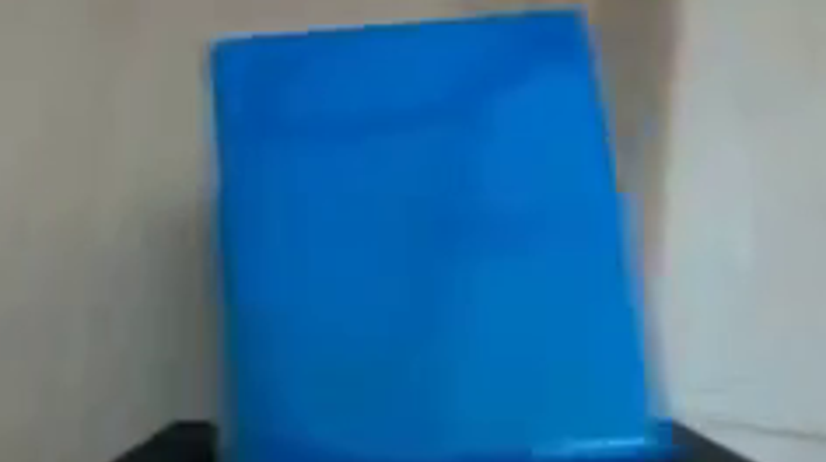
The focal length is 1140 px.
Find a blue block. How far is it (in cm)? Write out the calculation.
Position in the image: (442, 414)
Endpoints: (229, 415), (647, 380)
Apparent span = sqrt((647 - 229)**2 + (415 - 380)**2) = 419 px
Real span ~ 3.1 cm
Distance = focal length * real span / apparent span = 1140 * 3.1 / 419 = 8.4 cm
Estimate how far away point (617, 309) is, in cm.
8.5
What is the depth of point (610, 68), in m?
0.125
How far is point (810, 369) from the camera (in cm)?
11.5
